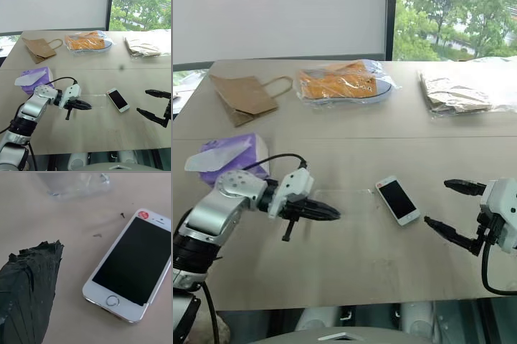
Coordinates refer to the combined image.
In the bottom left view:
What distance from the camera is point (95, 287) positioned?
0.699 ft

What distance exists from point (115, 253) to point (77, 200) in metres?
0.08

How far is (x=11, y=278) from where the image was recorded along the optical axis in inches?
2.91

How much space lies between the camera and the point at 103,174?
29.7 cm

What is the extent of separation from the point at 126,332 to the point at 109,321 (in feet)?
0.05

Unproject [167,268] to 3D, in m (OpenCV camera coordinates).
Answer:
(0.073, 0.009, 0.222)

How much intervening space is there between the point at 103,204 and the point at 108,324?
0.13 metres

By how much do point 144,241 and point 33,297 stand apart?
0.575ft

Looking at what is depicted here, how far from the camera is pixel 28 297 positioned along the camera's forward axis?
0.249ft

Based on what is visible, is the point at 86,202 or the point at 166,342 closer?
the point at 166,342

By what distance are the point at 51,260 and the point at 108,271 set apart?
0.13m

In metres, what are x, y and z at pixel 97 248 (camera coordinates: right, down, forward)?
(0.011, -0.009, 0.240)

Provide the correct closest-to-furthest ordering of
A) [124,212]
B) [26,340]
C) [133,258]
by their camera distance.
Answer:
1. [26,340]
2. [133,258]
3. [124,212]

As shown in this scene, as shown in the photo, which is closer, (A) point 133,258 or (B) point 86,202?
(A) point 133,258

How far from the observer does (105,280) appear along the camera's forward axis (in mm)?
216

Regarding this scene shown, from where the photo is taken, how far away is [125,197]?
277 millimetres

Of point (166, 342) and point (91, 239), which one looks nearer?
point (166, 342)

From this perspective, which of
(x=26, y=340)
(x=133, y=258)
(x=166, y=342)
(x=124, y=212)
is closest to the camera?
(x=26, y=340)

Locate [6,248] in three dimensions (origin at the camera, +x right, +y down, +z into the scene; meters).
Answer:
(-0.071, -0.010, 0.243)

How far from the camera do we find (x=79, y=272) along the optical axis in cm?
22.7

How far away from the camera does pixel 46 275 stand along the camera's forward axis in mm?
91

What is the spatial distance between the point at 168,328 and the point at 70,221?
13.6 centimetres

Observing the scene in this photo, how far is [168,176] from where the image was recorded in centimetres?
29.6
